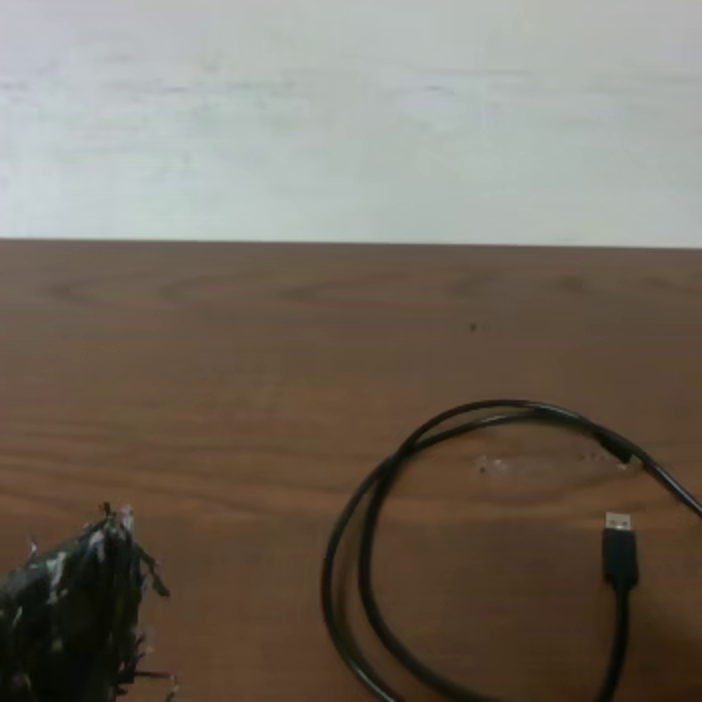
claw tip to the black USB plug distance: 23.6 cm
